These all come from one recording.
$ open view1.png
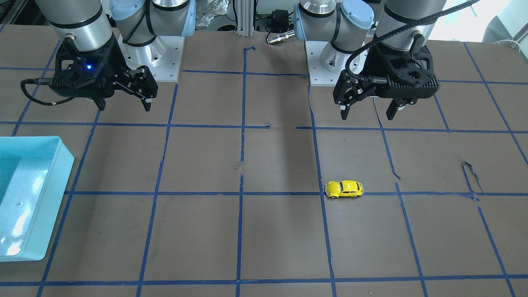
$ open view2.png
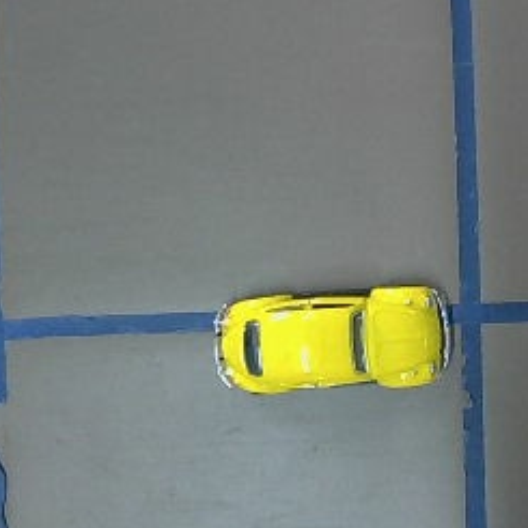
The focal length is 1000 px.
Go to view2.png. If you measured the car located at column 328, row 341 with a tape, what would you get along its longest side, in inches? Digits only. 4.5
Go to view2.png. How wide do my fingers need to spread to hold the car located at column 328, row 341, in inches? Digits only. 1.7
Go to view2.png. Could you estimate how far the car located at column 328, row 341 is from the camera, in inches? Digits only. 18.1
